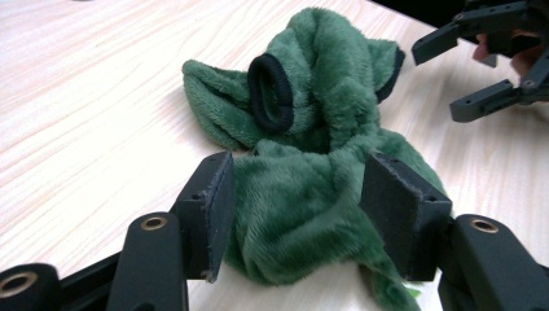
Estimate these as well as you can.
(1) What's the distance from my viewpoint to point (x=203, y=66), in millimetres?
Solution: 204 mm or so.
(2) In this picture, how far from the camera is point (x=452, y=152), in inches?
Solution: Looks like 9.8 in.
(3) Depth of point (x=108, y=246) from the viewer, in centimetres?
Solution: It's roughly 16.3 cm from the lens.
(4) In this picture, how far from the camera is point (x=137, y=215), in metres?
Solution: 0.176 m or so.
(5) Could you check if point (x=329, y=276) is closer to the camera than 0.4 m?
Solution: yes
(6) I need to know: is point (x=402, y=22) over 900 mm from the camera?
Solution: no
